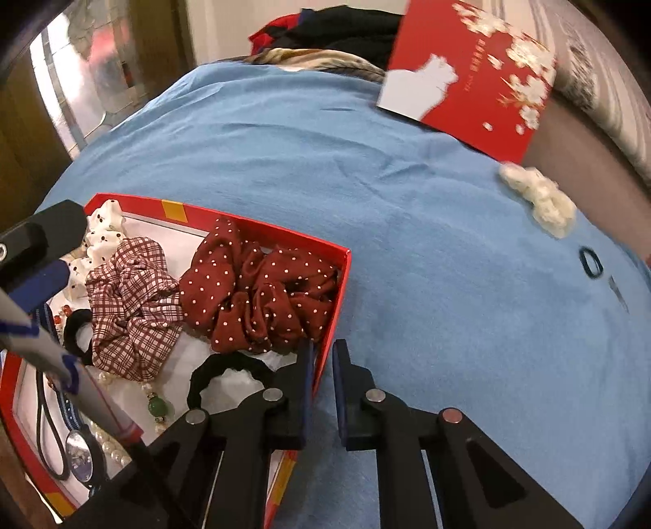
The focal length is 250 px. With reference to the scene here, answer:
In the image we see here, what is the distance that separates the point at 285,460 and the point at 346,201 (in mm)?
182

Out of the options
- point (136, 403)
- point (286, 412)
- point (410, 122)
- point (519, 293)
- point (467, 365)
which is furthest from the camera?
point (410, 122)

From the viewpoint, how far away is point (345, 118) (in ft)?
0.90

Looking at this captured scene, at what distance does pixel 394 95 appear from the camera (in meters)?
0.27

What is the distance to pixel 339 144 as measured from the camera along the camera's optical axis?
237mm

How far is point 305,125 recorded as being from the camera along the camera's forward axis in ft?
0.84

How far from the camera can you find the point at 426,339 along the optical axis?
0.471 ft

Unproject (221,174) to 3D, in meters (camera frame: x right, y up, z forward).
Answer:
(-0.094, 0.101, 0.208)

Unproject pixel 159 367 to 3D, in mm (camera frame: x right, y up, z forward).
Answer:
(-89, -48, 111)

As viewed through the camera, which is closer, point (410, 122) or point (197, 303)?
point (197, 303)

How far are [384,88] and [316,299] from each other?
33.1 centimetres

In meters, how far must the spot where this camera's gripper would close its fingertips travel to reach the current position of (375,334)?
0.04

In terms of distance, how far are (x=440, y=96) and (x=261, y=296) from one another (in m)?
0.35

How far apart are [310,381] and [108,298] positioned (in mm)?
120

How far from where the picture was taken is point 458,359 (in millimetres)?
137

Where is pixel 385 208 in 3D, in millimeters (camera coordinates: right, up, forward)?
(51, 58, 189)

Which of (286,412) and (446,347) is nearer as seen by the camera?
(286,412)

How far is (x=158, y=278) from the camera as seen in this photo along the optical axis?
0.383 ft

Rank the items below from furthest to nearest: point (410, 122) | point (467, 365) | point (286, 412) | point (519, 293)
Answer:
point (410, 122), point (519, 293), point (467, 365), point (286, 412)

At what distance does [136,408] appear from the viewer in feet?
0.34

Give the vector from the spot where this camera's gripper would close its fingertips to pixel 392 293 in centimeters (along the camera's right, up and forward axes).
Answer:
(4.6, 2.8, 2.9)

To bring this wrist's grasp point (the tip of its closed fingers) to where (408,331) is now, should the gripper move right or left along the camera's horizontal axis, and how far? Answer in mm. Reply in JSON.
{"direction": "right", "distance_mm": 53}

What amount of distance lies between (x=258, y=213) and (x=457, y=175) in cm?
21.8

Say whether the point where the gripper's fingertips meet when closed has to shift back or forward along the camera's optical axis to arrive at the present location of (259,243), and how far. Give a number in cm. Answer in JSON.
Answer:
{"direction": "forward", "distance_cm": 2.3}

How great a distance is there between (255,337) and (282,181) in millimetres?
144

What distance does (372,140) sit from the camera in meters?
0.25

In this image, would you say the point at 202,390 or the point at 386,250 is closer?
the point at 202,390
